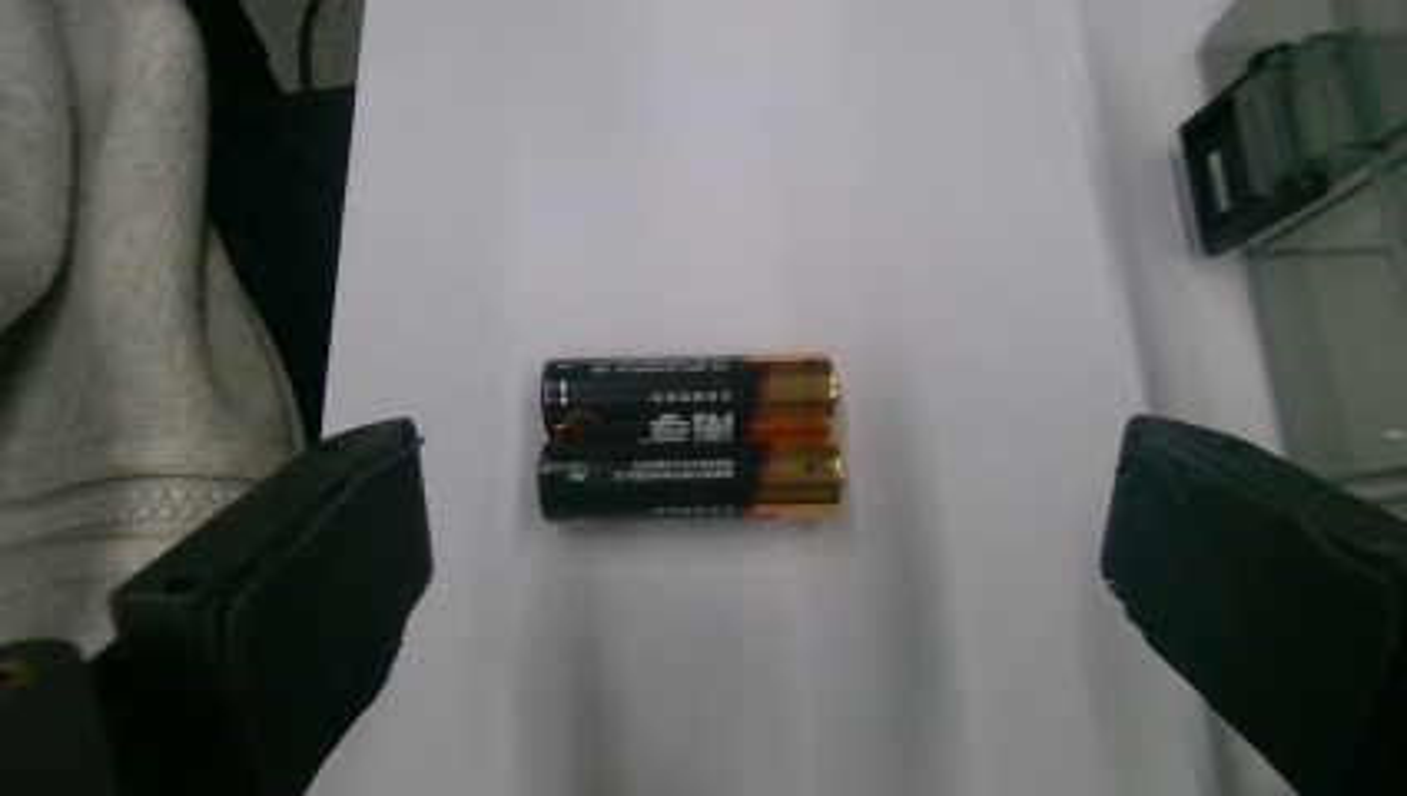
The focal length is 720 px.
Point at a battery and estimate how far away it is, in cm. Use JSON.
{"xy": [681, 399], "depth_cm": 12.0}
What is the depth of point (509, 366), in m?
0.136
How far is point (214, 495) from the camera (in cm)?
15.2
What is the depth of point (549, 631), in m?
0.124
